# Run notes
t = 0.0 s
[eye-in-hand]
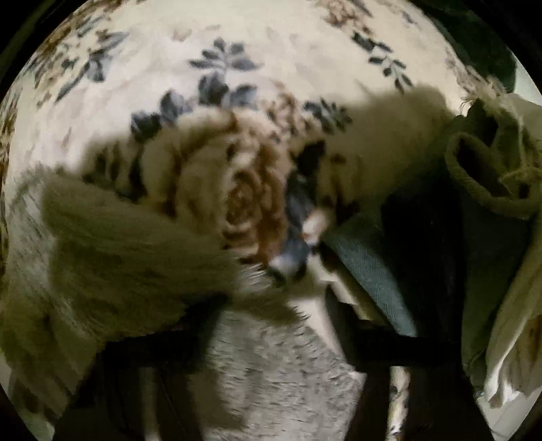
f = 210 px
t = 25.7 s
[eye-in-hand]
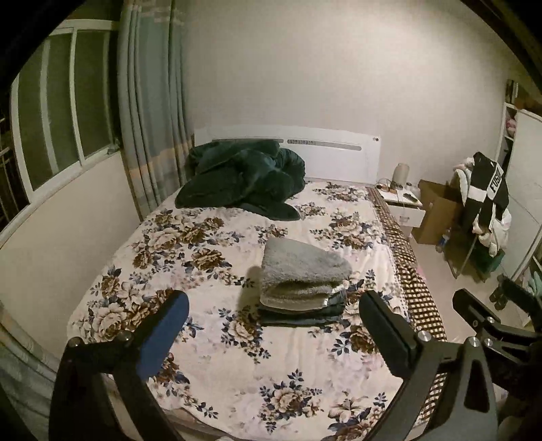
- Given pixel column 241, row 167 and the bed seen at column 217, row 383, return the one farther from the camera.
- pixel column 241, row 167
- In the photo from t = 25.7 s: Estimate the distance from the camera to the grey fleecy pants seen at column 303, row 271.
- 70.0 centimetres
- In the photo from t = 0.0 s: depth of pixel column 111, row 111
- 9.7 centimetres
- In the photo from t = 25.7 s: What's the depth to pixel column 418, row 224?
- 187.1 centimetres
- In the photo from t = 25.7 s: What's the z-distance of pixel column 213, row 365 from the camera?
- 63.6 centimetres
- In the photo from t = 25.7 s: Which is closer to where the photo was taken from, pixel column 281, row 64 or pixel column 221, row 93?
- pixel column 281, row 64
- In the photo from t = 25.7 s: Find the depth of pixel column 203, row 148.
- 206.2 centimetres
